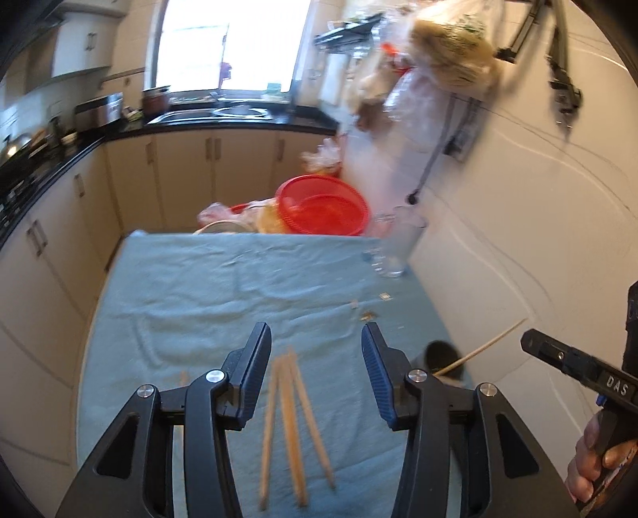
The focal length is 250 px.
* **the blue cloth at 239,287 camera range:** 44.8 centimeters
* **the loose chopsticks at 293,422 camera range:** 29.1 centimeters
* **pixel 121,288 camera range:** 36.7 centimeters
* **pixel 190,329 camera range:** 35.9 centimeters
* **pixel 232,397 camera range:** 7.0 centimeters
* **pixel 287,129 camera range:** 123.0 centimeters
